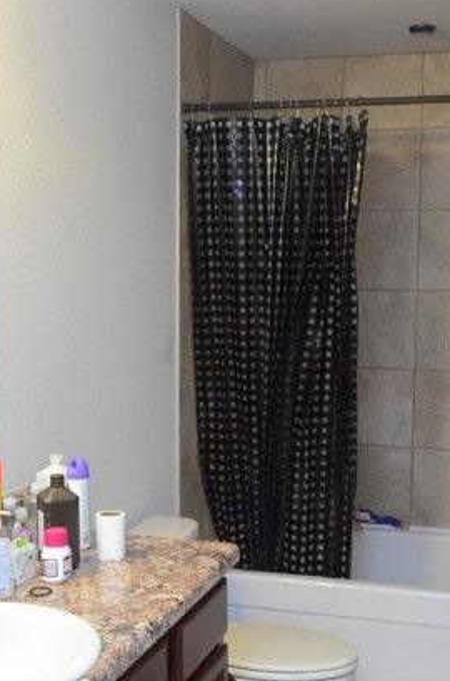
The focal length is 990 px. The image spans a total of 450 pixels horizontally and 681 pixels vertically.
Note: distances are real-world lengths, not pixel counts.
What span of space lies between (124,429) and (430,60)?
2017mm

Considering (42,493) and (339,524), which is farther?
(339,524)

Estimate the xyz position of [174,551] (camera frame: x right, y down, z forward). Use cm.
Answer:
(-11, 47, 218)

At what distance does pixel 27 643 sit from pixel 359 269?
269 centimetres

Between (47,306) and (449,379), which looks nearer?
(47,306)

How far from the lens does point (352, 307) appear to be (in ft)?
10.8

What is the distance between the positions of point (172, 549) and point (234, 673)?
23.8 inches

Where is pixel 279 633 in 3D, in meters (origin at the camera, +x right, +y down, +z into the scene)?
(0.16, 0.85, 2.83)

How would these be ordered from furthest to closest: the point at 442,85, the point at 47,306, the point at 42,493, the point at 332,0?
the point at 442,85 > the point at 332,0 > the point at 47,306 > the point at 42,493

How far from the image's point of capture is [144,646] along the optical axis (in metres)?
1.70

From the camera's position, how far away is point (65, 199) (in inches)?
101

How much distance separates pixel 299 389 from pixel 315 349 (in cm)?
15

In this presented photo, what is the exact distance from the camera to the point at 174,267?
131 inches

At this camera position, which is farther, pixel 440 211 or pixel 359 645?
pixel 440 211

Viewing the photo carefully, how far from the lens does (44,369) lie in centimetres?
246

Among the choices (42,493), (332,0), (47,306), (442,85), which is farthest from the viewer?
(442,85)

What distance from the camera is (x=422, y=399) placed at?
4058 millimetres

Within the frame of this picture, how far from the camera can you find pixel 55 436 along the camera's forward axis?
2.52m

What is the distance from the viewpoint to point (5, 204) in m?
2.28

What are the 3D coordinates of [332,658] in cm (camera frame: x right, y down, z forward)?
(29, 86, 265)

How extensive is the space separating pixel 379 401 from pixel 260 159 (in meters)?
1.29

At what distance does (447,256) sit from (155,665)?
2.58 meters

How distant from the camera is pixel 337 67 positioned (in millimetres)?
4057
